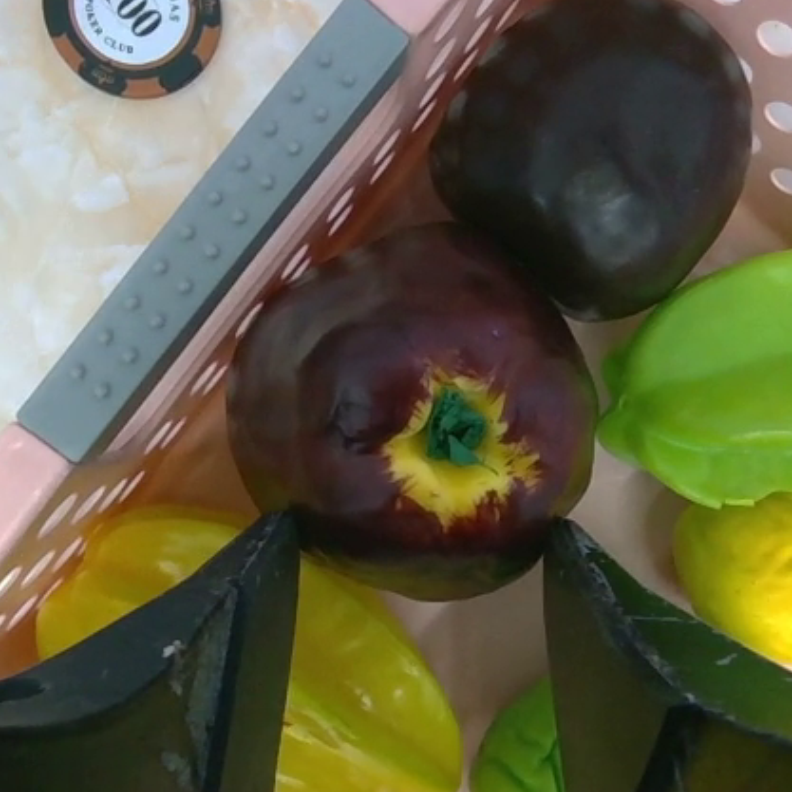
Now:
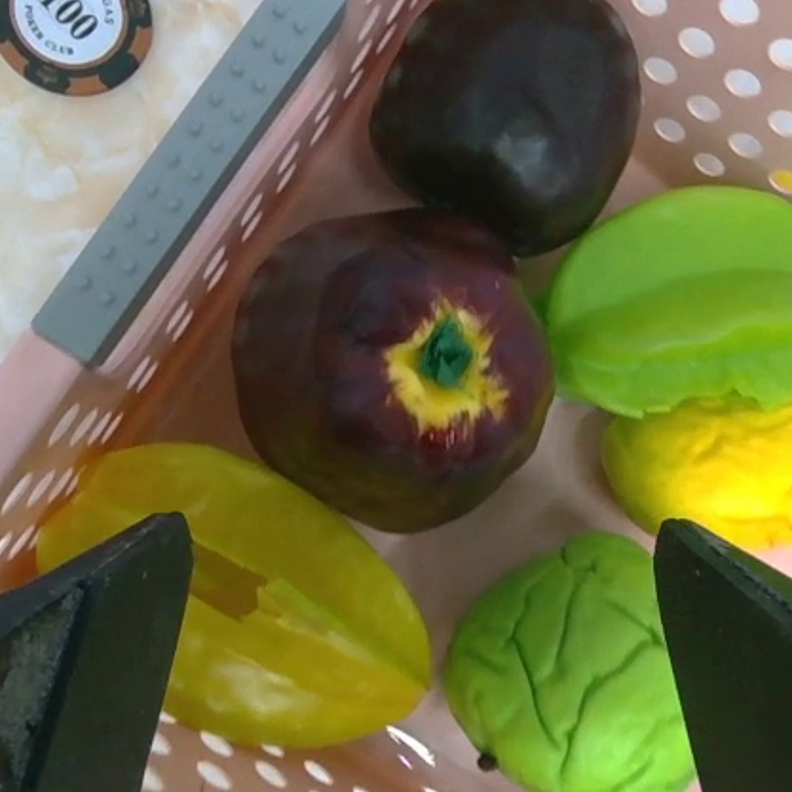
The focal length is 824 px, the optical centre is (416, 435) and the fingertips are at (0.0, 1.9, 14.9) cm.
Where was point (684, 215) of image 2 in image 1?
out of view
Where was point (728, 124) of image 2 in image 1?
out of view
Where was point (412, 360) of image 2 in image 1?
[415, 446]
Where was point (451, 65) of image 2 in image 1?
[522, 101]
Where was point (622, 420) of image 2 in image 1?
[697, 508]
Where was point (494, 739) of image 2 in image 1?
out of view
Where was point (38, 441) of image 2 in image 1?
[27, 536]
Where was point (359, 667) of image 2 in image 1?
[376, 775]
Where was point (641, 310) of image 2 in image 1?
[732, 386]
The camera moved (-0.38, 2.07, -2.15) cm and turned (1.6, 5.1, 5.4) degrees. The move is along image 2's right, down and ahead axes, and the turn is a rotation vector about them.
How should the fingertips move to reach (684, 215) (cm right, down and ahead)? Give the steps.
Same point in image 1: out of view, so can't triangulate
Estimated depth ~ 19.8 cm
Right of the camera = (x - centre x) * depth / focal length = (684 - 416) * 19.8 / 824 = 6.4 cm
Down from the camera = (y - centre y) * depth / focal length = (215 - 435) * 19.8 / 824 = -5.3 cm
From the fingertips = (right, down, depth) - fingertips = (6.4, -5.3, 19.8) - (0.0, 1.9, 14.9) = (6.4, -7.2, 4.9) cm
Would the fingertips close on that exact spot? no
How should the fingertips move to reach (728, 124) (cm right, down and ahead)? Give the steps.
Same point in image 1: out of view, so can't triangulate
Estimated depth ~ 20.5 cm
Right of the camera = (x - centre x) * depth / focal length = (728 - 416) * 20.5 / 824 = 7.8 cm
Down from the camera = (y - centre y) * depth / focal length = (124 - 435) * 20.5 / 824 = -7.7 cm
From the fingertips = (right, down, depth) - fingertips = (7.8, -7.7, 20.5) - (0.0, 1.9, 14.9) = (7.8, -9.6, 5.6) cm
Would the fingertips close on that exact spot? no
